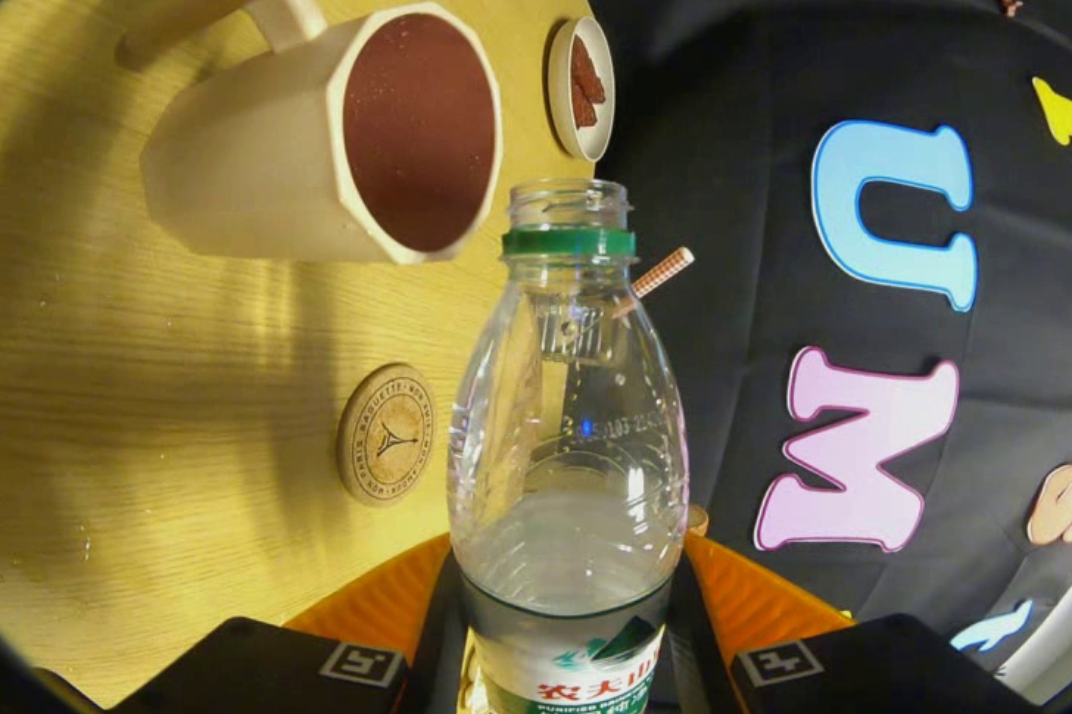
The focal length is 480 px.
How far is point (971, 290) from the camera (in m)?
0.57
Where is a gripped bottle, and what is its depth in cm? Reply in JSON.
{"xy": [569, 435], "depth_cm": 9.6}
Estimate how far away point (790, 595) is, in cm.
9.2
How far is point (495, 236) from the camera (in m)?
0.36
